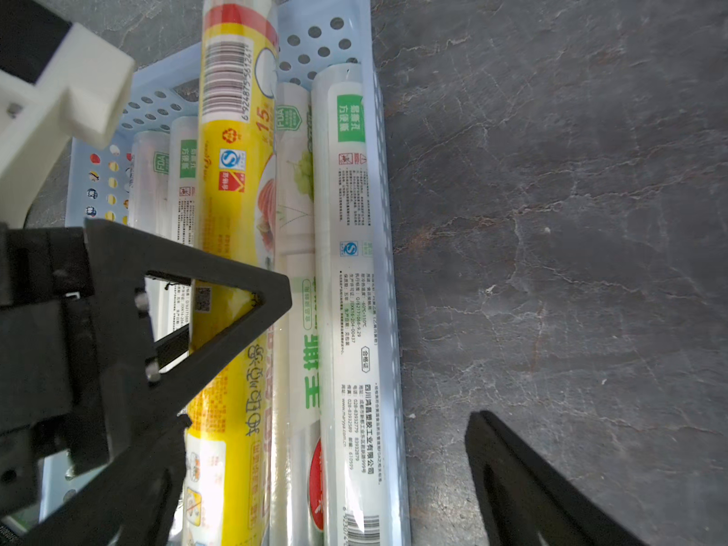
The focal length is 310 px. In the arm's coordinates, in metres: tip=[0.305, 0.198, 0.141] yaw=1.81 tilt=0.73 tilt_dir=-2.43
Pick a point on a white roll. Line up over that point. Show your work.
White roll: at (356, 482)
Spot straight below the gripper: (383, 387)
Error right in the image ≈ -0.016 m
Error up in the image ≈ -0.048 m
Image right, in the arm's axes = (cos(yaw), sin(yaw)) = (cos(1.81), sin(1.81)) = (-0.237, 0.972)
Image up, in the arm's axes = (-sin(yaw), cos(yaw)) = (-0.972, -0.237)
Move = error right × image right + error up × image up = -0.016 × (-0.237, 0.972) + (-0.048) × (-0.972, -0.237) = (0.050, -0.004) m
Goal = tip + move = (0.305, 0.198) + (0.050, -0.004) = (0.355, 0.194) m
Distance to move = √(0.050² + (-0.004)²) = 0.050 m
Lined up before moving (within 0.02 m)? 0.050 ≥ 0.02, so no
